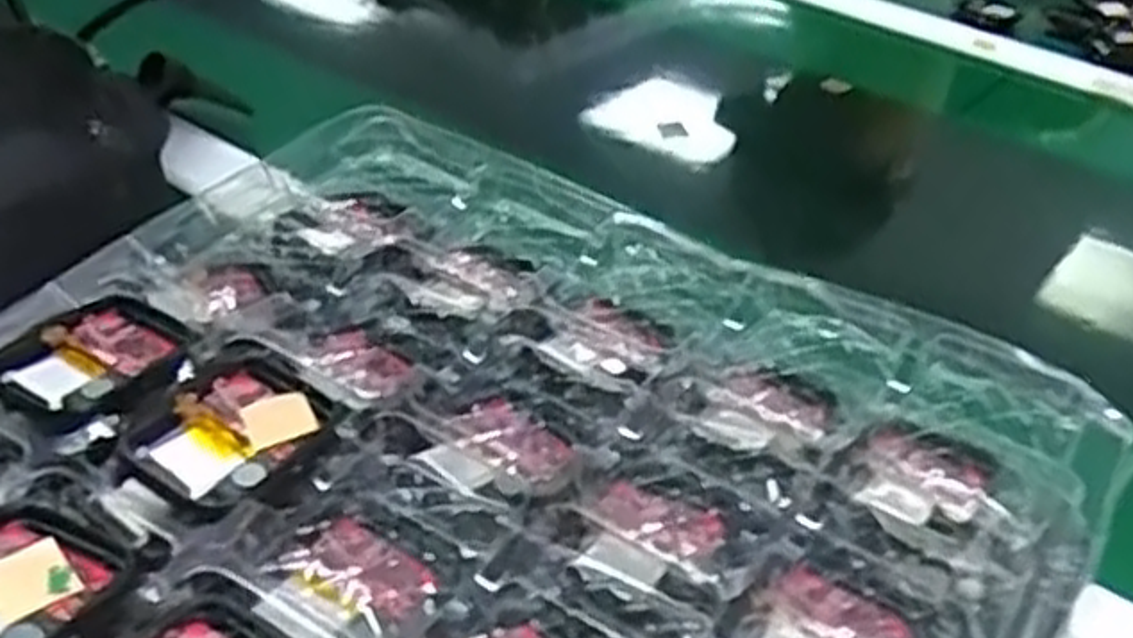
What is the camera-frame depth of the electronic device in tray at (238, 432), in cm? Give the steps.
Edges: (154, 490), (306, 382)
True span parallel to the image plane ≈ 4.4 cm
Apparent span = √((306 - 154)² + (490 - 382)²) = 186 px
Focal length ≈ 1160 px
Distance = focal length · true span / apparent span = 1160 · 4.4 / 186 = 27.4 cm
